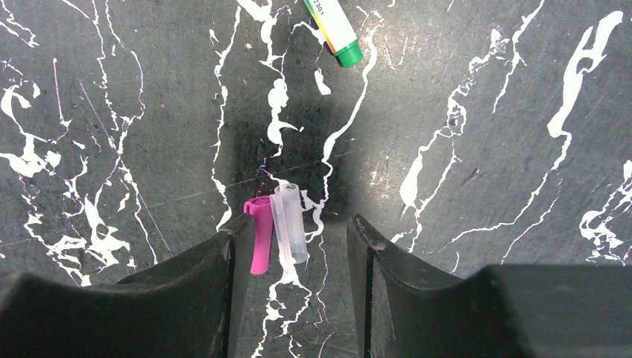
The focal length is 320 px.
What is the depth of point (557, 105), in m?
0.143
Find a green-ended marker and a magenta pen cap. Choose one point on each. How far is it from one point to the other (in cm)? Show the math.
Green-ended marker: pixel (345, 50), depth: about 12.4 cm
Magenta pen cap: pixel (257, 208), depth: about 15.1 cm
Gap across the image: about 7.4 cm
Depth gap = 15.1 - 12.4 = 2.7 cm
Total distance = sqrt(gap across the image^2 + depth gap^2) = sqrt(7.4^2 + 2.7^2) = 7.9 cm
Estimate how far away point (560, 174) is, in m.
0.156
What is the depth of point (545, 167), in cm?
15.4
